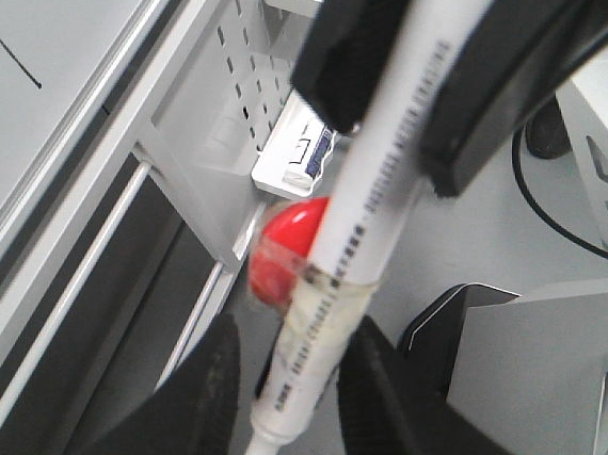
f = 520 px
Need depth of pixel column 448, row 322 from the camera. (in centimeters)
92.6
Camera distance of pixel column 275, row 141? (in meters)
0.720
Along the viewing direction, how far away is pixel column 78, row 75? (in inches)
12.6
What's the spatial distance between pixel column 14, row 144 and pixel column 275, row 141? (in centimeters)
45.0
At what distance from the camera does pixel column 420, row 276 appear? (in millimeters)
1119
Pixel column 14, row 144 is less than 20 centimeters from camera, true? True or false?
False.
